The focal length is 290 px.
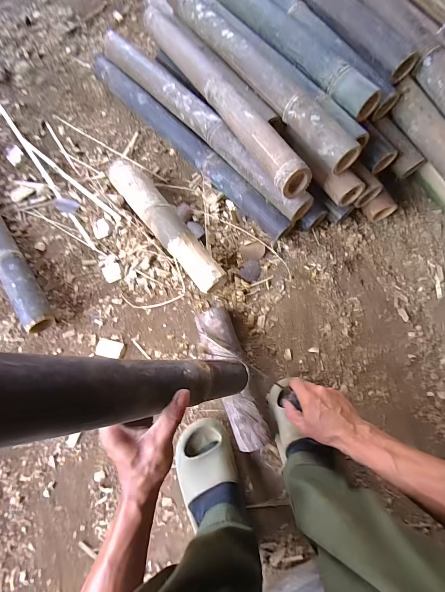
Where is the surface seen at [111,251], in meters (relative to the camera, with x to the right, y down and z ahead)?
(-0.257, -0.103, 0.661)

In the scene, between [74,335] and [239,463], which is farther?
[74,335]

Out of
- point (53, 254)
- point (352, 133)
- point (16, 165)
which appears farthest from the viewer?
point (16, 165)

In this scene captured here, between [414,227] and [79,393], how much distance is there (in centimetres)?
74.6

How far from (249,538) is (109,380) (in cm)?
37.9

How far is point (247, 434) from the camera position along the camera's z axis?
52.8 cm

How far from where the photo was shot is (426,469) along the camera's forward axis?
335mm

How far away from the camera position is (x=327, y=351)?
60.7 cm

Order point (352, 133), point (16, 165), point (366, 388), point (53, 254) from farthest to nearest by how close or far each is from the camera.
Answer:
point (16, 165)
point (53, 254)
point (366, 388)
point (352, 133)

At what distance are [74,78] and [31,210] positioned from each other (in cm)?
40.4

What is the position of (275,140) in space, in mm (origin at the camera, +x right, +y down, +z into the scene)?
(93, -275, 504)

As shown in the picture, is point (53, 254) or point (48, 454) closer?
point (48, 454)

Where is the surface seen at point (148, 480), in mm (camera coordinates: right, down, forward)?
(-76, 189, 294)

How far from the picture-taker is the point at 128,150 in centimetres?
72.7

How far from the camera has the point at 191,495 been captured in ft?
1.69

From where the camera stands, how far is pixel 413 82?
0.58 metres

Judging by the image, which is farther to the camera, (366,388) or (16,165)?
(16,165)

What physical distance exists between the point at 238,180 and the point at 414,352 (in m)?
0.52

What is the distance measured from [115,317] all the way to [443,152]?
29.63 inches

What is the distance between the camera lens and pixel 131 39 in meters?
0.82

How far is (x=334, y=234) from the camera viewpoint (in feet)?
2.19

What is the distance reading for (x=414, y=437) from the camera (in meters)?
0.56

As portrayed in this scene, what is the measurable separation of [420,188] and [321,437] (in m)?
0.62
